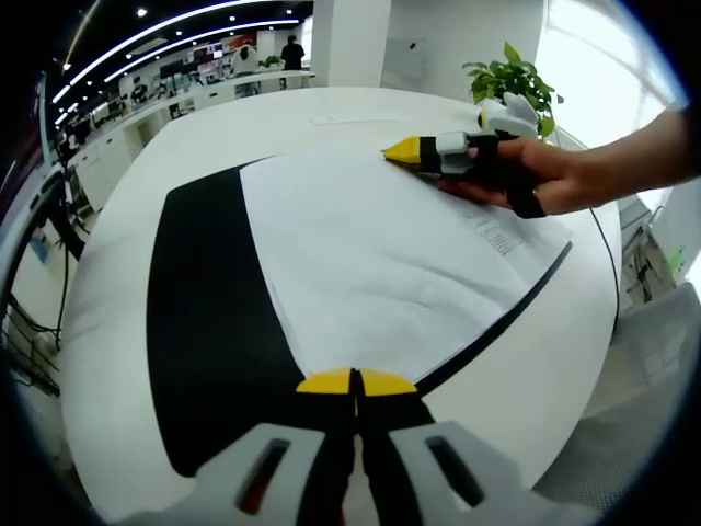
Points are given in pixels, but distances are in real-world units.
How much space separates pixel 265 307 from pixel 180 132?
0.647 metres

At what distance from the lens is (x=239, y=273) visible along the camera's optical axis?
0.524 feet

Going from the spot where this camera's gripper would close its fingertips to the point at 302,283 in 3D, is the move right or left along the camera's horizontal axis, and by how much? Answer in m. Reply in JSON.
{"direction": "left", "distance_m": 0.038}

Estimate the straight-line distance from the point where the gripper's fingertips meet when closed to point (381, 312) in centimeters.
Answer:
4.2

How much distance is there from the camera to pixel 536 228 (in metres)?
0.217

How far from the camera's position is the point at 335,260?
17.0 centimetres

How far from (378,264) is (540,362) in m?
0.158

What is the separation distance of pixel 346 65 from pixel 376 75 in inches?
18.30

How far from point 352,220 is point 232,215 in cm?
11.8

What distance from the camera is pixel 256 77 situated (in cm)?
162.1

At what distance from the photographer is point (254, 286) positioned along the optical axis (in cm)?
15.4

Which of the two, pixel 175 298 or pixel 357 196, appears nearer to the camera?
pixel 175 298

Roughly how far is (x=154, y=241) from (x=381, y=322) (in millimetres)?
234

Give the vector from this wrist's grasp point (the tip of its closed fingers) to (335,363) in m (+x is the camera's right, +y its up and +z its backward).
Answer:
(-0.013, 0.001, -0.007)

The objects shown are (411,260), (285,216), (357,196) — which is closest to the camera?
(411,260)

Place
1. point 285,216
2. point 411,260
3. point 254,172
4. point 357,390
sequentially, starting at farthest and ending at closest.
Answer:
point 254,172 > point 285,216 > point 411,260 > point 357,390

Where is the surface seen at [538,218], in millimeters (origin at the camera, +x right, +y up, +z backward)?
(248, 59, -232)

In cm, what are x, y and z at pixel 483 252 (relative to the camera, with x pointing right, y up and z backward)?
(11.6, 0.9, -18.2)

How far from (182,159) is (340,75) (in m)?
2.671

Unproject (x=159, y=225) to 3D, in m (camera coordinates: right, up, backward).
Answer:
(-0.218, 0.042, -0.189)

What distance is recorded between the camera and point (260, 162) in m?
0.272

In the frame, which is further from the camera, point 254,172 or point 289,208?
point 254,172

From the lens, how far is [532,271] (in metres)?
0.172

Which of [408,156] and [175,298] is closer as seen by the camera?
[175,298]

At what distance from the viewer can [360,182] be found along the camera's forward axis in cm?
24.0

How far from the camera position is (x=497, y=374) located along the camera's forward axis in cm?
12.2

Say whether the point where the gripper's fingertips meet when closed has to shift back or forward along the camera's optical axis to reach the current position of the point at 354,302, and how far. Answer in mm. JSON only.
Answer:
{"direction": "forward", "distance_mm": 32}
